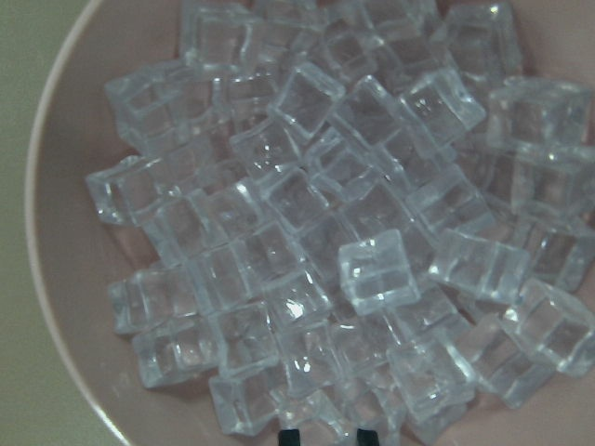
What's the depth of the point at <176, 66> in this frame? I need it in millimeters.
I'd estimate 163 millimeters.
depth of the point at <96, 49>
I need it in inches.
About 5.5 inches from the camera.
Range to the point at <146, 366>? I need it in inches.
The camera is 6.7 inches from the point at <146, 366>.
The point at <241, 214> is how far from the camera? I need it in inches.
Estimated at 6.9 inches.
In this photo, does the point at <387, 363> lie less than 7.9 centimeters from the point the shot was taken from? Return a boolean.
False
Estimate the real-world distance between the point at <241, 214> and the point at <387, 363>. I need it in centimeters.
It comes to 8.4 centimeters.
